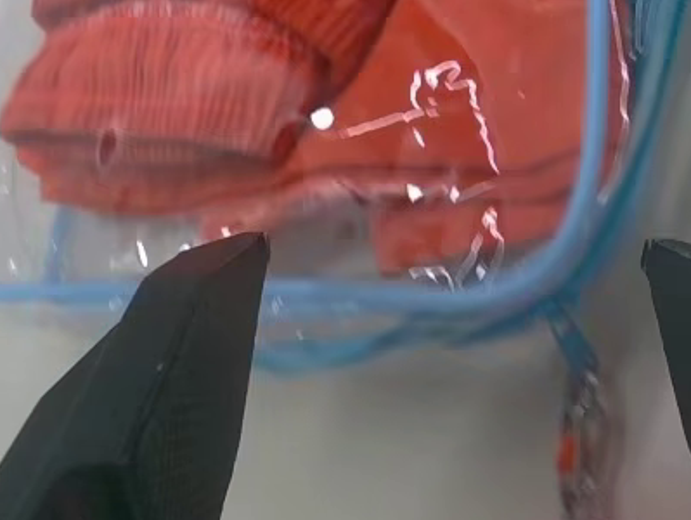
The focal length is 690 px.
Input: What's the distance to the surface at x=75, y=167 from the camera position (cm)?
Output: around 17.4cm
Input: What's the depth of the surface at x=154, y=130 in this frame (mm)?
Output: around 155mm
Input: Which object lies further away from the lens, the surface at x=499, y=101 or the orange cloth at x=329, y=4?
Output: the orange cloth at x=329, y=4
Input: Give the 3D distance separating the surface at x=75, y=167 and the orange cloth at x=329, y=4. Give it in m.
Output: around 0.077m
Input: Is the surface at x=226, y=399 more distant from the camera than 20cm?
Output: nope
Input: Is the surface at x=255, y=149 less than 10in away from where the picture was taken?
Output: yep
